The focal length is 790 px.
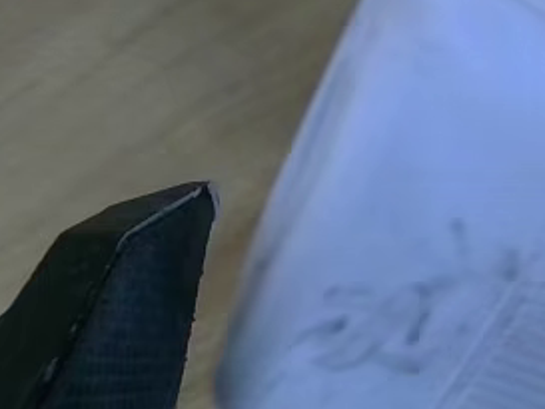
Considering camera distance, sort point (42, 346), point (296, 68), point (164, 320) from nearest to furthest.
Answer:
1. point (42, 346)
2. point (164, 320)
3. point (296, 68)

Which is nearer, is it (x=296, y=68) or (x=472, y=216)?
(x=472, y=216)

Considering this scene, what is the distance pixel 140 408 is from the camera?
0.278ft

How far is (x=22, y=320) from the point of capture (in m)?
0.073

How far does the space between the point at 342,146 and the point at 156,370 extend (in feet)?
0.103

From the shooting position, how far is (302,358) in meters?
0.089

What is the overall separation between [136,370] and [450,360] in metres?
0.033

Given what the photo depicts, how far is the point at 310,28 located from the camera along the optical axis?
115 millimetres

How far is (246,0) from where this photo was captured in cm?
11.4

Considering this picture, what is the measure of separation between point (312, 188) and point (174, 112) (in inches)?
1.84

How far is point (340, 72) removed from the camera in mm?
87

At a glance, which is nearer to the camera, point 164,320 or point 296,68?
point 164,320

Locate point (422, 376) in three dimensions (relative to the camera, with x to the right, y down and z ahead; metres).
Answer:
(0.017, 0.019, 0.087)

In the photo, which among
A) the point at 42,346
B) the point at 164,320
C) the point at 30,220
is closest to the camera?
the point at 42,346

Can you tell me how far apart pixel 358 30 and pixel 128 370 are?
0.042 meters

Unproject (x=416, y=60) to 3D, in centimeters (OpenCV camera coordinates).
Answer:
(1.5, -1.5, 7.9)

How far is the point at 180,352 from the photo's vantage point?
0.098 m

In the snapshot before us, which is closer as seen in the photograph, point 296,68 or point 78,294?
point 78,294

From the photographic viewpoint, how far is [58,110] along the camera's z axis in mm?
131

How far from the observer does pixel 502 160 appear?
0.079m

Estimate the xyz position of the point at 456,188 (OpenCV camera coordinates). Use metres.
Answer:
(0.019, -0.002, 0.080)

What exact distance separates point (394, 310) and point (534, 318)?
0.015 m
